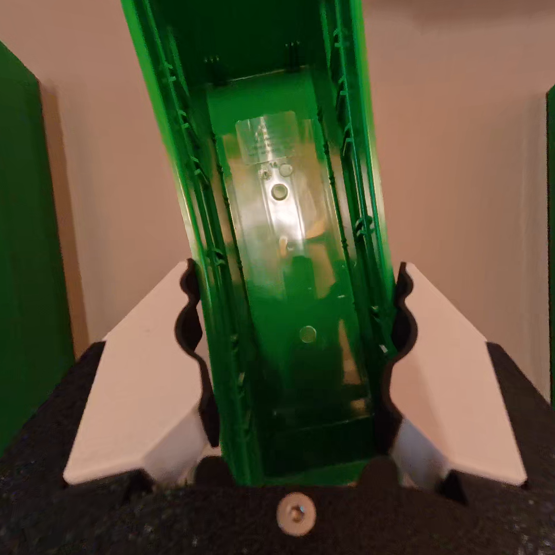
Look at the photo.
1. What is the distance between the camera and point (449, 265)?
23.9 centimetres
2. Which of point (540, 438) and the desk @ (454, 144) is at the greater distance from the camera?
The desk @ (454, 144)
